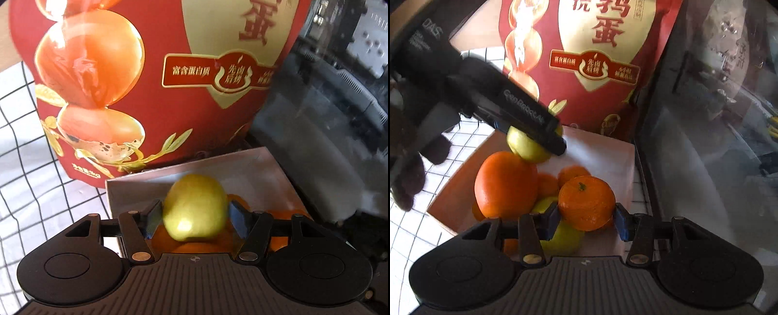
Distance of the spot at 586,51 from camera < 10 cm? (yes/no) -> No
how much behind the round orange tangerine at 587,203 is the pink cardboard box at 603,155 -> 15.6 cm
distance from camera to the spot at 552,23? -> 18.0 cm
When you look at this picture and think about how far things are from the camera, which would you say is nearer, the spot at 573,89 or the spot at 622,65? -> The spot at 622,65
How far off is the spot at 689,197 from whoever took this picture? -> 16.1 cm
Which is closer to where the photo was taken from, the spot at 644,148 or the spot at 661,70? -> The spot at 661,70
